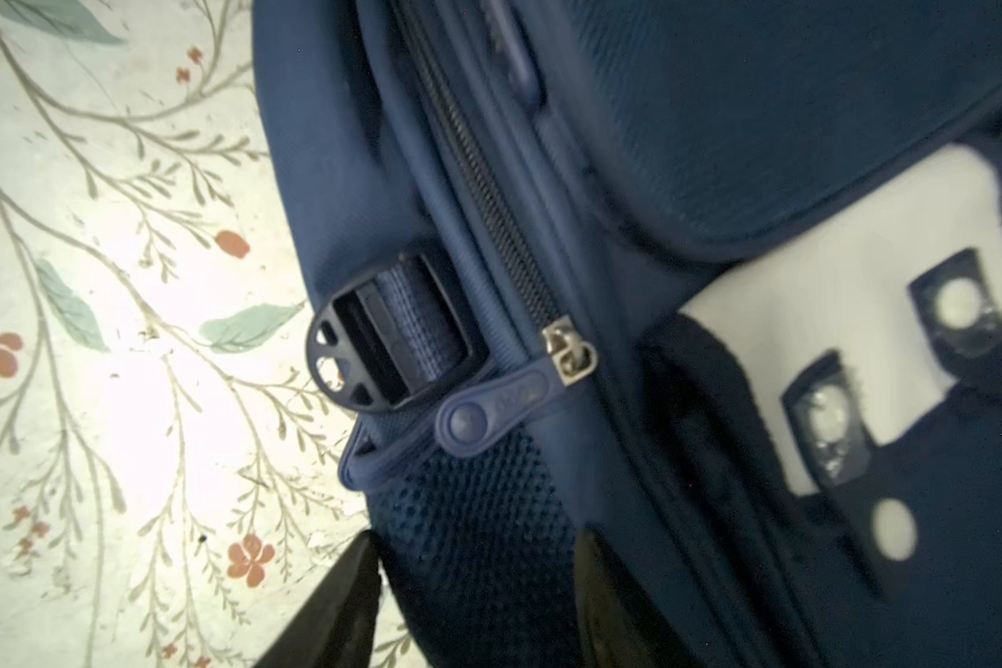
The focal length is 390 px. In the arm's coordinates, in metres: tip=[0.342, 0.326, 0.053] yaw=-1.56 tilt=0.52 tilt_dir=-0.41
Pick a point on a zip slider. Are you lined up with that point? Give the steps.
Zip slider: pixel (571, 354)
Spot straight below the gripper: (477, 552)
Error right in the picture ~ 0.020 m
Error up in the picture ~ 0.045 m
Picture right, in the arm's axes = (cos(yaw), sin(yaw)) = (cos(-1.56), sin(-1.56)) = (0.011, -1.000)
Picture up, in the arm's axes = (-sin(yaw), cos(yaw)) = (1.000, 0.011)
Move = error right * picture right + error up * picture up = 0.020 * (0.011, -1.000) + 0.045 * (1.000, 0.011) = (0.045, -0.020) m
New position = tip + move = (0.342, 0.326) + (0.045, -0.020) = (0.387, 0.306) m
Length of the move = sqrt(0.045**2 + (-0.020)**2) = 0.049 m
Lined up (within 0.02 m)? 0.049 >= 0.02, so no
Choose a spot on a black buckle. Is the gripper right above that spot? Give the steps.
Black buckle: pixel (378, 338)
Spot straight below the gripper: (477, 552)
Error right in the picture ~ -0.022 m
Error up in the picture ~ 0.048 m
Picture right, in the arm's axes = (cos(yaw), sin(yaw)) = (cos(-1.56), sin(-1.56)) = (0.011, -1.000)
Picture up, in the arm's axes = (-sin(yaw), cos(yaw)) = (1.000, 0.011)
Move = error right * picture right + error up * picture up = -0.022 * (0.011, -1.000) + 0.048 * (1.000, 0.011) = (0.048, 0.023) m
New position = tip + move = (0.342, 0.326) + (0.048, 0.023) = (0.390, 0.349) m
Length of the move = sqrt(0.048**2 + 0.023**2) = 0.053 m
Lined up (within 0.02 m)? 0.053 >= 0.02, so no
